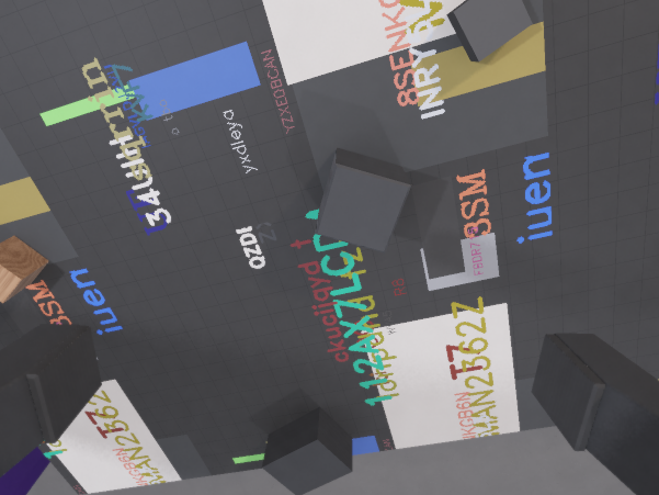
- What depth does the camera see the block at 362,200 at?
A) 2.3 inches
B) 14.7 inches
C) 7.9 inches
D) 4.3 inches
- C
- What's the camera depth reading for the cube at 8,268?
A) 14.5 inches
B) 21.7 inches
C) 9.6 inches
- C
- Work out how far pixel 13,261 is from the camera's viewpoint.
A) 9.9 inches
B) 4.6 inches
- A
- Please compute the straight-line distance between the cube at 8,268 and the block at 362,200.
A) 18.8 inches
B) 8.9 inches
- B
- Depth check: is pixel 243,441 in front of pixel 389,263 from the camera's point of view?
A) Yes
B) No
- B
